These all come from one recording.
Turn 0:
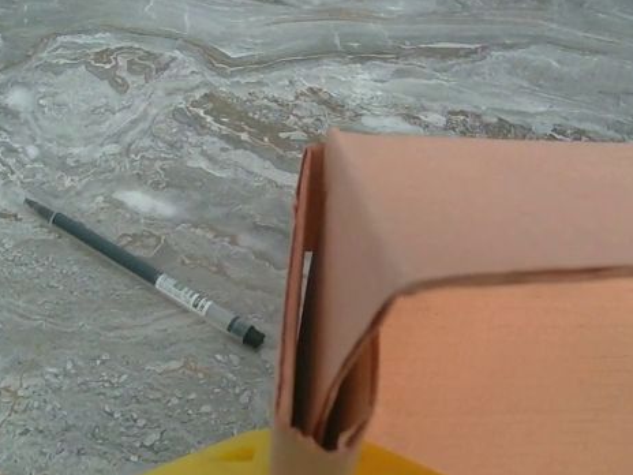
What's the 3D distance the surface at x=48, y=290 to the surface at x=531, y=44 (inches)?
15in

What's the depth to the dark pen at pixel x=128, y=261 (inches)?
9in

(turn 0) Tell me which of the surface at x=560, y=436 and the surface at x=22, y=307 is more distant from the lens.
the surface at x=22, y=307

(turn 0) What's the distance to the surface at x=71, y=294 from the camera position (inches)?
9in

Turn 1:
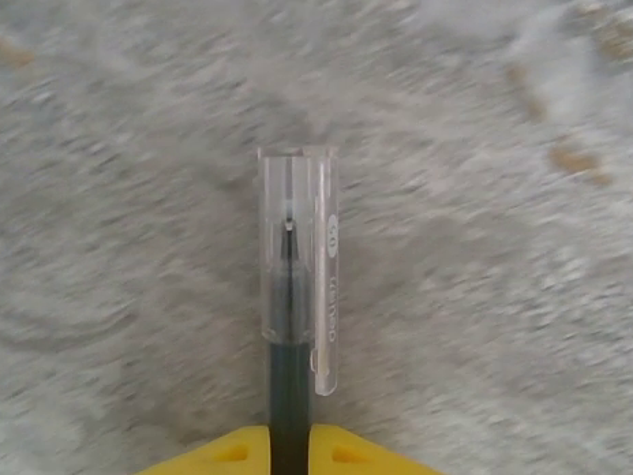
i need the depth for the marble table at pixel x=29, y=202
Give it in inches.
3in

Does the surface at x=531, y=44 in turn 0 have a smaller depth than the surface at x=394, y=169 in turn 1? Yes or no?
no

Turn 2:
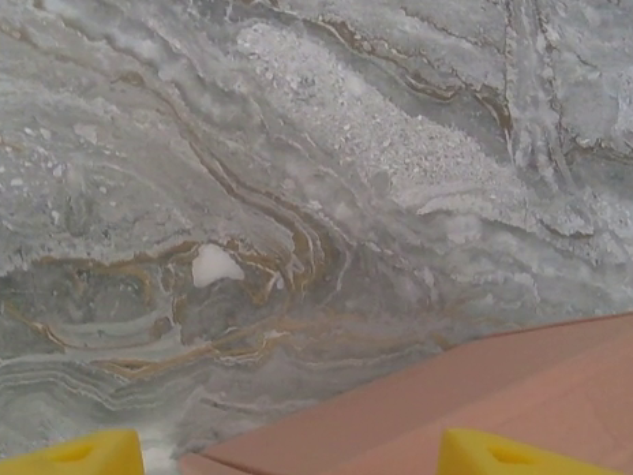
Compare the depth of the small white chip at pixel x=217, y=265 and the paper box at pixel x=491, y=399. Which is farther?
the small white chip

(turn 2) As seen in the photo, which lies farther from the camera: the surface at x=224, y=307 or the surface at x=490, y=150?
the surface at x=490, y=150

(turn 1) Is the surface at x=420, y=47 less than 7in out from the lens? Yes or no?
yes

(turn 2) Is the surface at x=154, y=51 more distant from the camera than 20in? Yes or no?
no

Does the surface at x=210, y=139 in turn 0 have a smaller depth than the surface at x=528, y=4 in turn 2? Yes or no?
yes

